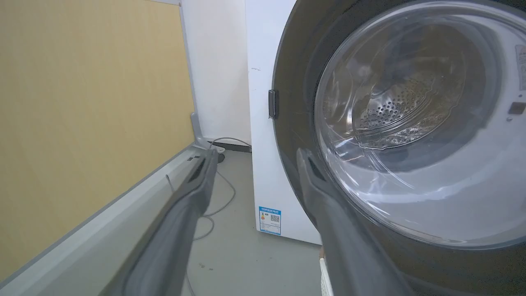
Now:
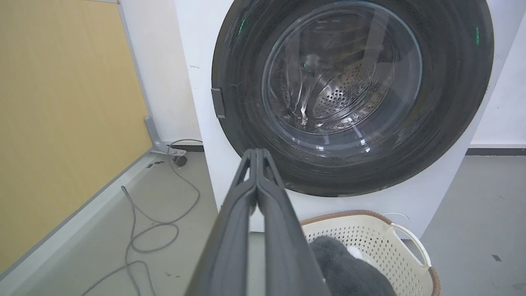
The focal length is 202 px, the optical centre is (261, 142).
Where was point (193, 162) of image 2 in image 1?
[230, 160]
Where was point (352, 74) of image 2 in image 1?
[408, 86]
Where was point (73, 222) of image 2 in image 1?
[122, 202]
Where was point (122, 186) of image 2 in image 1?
[166, 175]
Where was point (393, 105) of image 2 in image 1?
[454, 122]
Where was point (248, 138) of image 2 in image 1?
[296, 142]
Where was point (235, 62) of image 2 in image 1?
[294, 69]
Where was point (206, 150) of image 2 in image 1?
[254, 151]
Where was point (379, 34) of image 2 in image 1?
[446, 48]
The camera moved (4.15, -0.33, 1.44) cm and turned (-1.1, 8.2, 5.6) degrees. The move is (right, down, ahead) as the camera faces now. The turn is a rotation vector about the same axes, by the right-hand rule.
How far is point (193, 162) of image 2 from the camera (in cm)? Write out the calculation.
Match in image 1: (230, 160)
Lens distortion: small
Without the rotation = (230, 160) rotated by (1.1, -8.2, -5.6) degrees = (201, 161)
Disparity in x = 201 - 193 = 8 px, too small to triangulate
Estimated depth ~ 111.6 cm
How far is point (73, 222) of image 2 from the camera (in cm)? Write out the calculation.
Match in image 1: (122, 202)
Lens distortion: too large to triangulate
Estimated depth ~ 72.6 cm
